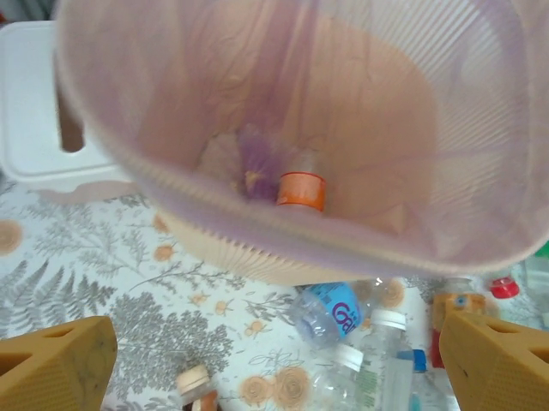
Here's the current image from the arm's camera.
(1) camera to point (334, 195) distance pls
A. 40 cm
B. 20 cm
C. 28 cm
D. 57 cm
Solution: A
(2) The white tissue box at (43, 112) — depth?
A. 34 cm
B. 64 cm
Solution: A
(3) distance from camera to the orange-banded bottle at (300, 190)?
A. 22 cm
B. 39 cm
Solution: B
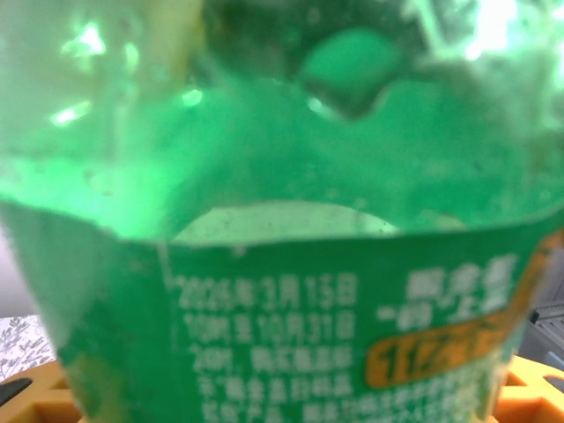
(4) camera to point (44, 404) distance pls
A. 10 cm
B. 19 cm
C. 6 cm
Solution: C
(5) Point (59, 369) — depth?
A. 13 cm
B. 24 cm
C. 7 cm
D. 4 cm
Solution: C
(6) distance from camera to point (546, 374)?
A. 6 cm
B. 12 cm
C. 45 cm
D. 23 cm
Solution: A
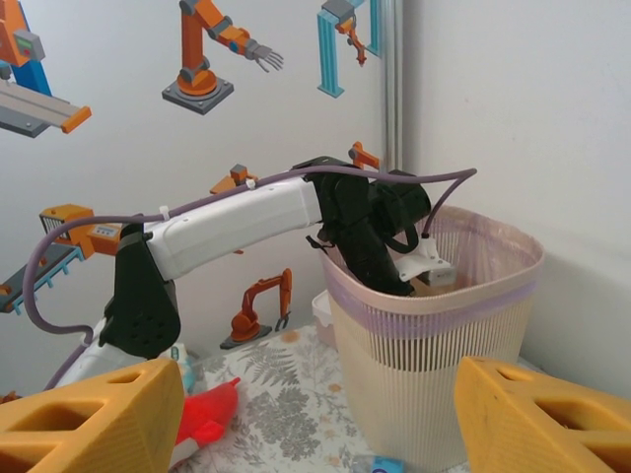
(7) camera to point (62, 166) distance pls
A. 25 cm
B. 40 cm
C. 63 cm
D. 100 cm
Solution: C
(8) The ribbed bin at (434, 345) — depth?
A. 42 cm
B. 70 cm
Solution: A
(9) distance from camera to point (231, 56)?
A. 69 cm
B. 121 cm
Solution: A
